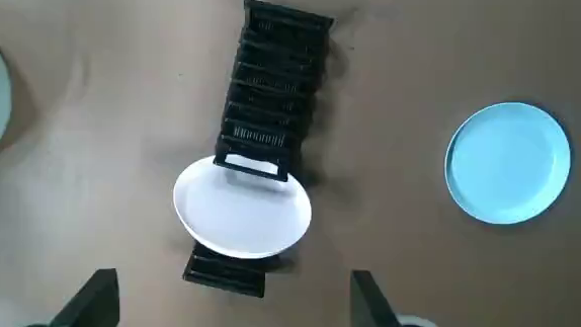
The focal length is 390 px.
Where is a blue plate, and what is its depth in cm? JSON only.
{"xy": [507, 154], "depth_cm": 58.8}
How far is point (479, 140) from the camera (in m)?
0.587
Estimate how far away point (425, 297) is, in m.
0.625
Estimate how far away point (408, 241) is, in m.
0.614
